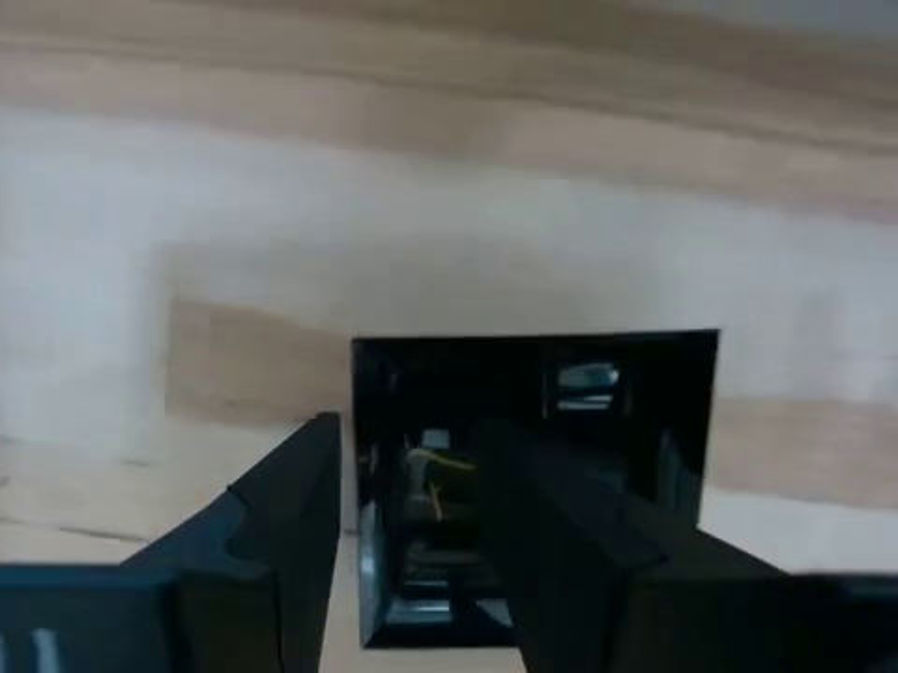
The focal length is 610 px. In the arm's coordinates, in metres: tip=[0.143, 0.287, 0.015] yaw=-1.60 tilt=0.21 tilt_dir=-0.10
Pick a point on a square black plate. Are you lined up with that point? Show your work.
Square black plate: at (491, 382)
Going straight down, the gripper lands at: (415, 434)
Gap right in the image ≈ 0.015 m
Gap up in the image ≈ 0.010 m
Image right, in the arm's axes = (cos(yaw), sin(yaw)) = (cos(-1.60), sin(-1.60)) = (-0.029, -1.000)
Image up, in the arm's axes = (-sin(yaw), cos(yaw)) = (1.000, -0.029)
Move = gap right × image right + gap up × image up = 0.015 × (-0.029, -1.000) + 0.010 × (1.000, -0.029) = (0.010, -0.015) m
Goal = tip + move = (0.143, 0.287) + (0.010, -0.015) = (0.153, 0.272) m
Length of the move = √(0.010² + (-0.015)²) = 0.018 m
Lined up (within 0.02 m)? 0.018 < 0.02, so yes
